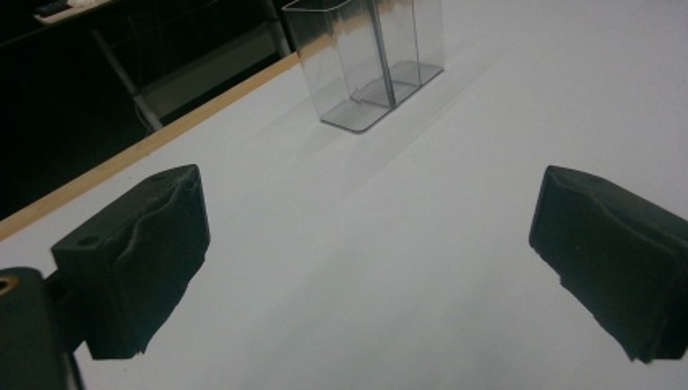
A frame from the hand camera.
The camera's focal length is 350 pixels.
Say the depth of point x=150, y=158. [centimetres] 37
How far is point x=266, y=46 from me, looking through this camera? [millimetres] 1856
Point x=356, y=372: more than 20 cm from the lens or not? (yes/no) No
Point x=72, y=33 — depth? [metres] 0.88
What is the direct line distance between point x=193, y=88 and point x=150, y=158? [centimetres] 151
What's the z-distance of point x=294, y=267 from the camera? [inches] 8
